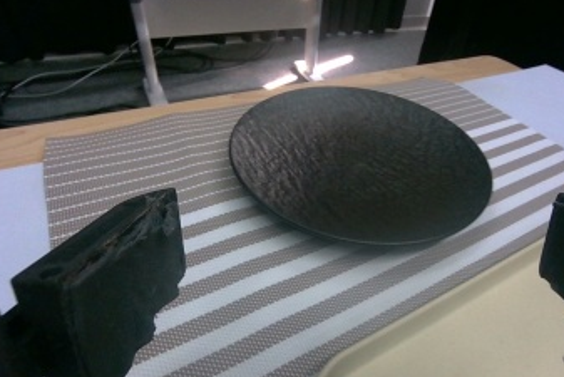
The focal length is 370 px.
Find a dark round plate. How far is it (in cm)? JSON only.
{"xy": [355, 163], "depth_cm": 30.2}
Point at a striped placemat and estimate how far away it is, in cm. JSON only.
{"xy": [290, 294], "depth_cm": 21.1}
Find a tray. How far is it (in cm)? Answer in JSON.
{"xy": [486, 340], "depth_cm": 20.0}
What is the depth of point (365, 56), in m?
2.213
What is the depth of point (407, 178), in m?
0.294
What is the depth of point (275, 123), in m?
0.319
